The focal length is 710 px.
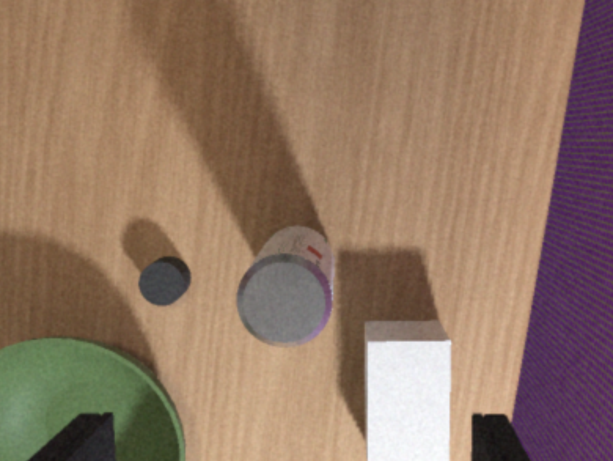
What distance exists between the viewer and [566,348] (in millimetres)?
962

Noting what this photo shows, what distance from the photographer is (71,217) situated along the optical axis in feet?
1.721

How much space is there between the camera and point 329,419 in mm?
535

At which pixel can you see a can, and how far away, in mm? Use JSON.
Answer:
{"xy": [288, 288], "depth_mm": 387}

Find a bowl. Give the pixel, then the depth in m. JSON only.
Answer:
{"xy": [38, 406], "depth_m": 0.538}

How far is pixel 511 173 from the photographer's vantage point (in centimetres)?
50.6

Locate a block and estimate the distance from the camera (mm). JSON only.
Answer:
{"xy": [406, 397], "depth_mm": 474}

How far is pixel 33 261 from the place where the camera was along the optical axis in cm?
53.0

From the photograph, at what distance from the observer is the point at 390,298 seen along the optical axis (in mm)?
521

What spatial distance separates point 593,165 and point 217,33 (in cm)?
64.3

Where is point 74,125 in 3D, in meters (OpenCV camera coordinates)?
(-0.162, -0.073, 0.516)

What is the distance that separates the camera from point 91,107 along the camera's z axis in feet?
1.686

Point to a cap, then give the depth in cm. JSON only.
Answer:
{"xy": [164, 280], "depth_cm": 50.1}

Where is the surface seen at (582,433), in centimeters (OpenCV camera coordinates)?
(34.9, 25.7, 86.6)

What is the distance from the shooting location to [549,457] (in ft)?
3.190
